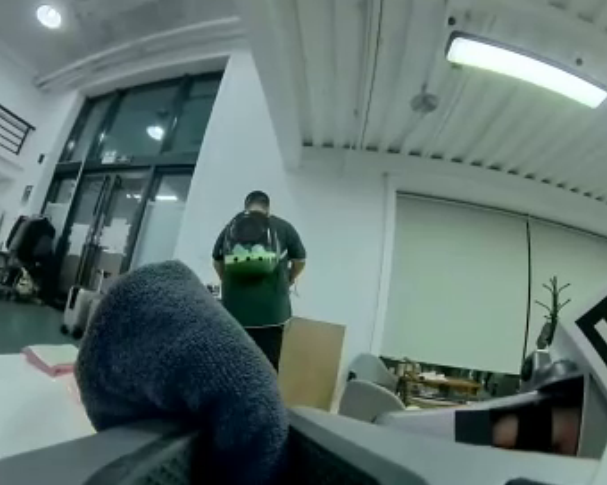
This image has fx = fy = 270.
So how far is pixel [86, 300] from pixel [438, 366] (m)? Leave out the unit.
3.92
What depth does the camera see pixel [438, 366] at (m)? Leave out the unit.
2.81
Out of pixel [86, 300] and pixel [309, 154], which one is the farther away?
pixel [309, 154]
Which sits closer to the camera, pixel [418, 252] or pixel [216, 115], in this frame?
pixel [418, 252]
